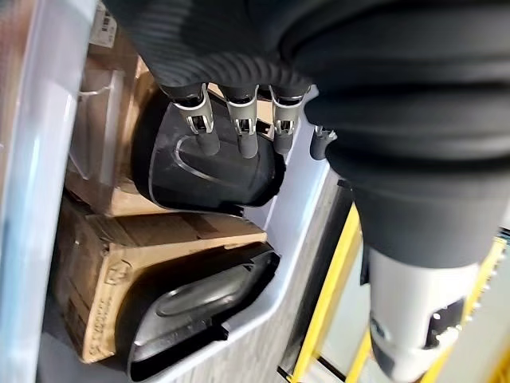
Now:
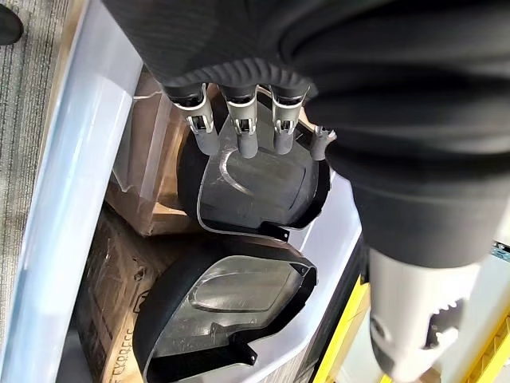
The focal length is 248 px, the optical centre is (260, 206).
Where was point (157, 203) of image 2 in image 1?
[116, 188]
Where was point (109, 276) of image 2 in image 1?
[80, 258]
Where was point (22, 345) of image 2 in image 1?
[6, 306]
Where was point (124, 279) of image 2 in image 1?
[94, 258]
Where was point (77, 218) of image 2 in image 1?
[41, 198]
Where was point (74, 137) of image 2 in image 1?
[31, 133]
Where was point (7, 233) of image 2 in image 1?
out of view
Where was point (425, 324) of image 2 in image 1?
on the gripper
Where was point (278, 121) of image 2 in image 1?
on the gripper
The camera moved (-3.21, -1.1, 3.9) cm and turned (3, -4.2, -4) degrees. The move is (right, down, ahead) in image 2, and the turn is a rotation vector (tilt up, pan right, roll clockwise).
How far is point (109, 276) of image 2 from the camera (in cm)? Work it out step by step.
Same point in image 1: (80, 258)
Lens distortion: small
Without the rotation = (80, 258) rotated by (-3, 4.2, 4) degrees = (101, 257)
Shift in y = 257 − 276 = -19 px
Pixels from centre = 257 − 206 = 51 px
Depth = (focal length × move down − pixels from centre × move ahead) / shift = (248 × (-1.1) − 51 × 3.9) / (-19) = (-272.8 − 198.9) / (-19) = -471.7 / (-19) = 24.8 cm
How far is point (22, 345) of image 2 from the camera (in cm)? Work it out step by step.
Same point in image 1: (6, 306)
Lens distortion: small
Without the rotation = (6, 306) rotated by (-3, 4.2, 4) degrees = (30, 297)
Shift in y = 297 − 345 = -48 px
Pixels from centre = 297 − 206 = 91 px
Depth = (focal length × move down − pixels from centre × move ahead) / shift = (248 × (-1.1) − 91 × 3.9) / (-48) = (-272.8 − 354.9) / (-48) = -627.7 / (-48) = 13.1 cm
